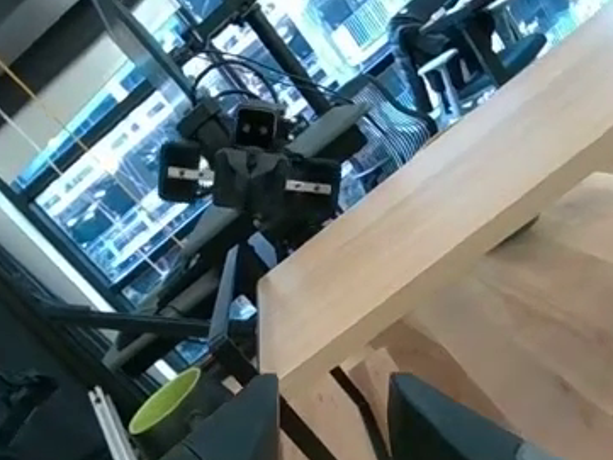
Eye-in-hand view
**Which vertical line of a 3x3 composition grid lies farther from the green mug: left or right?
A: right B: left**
A

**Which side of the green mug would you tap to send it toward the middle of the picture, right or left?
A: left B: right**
A

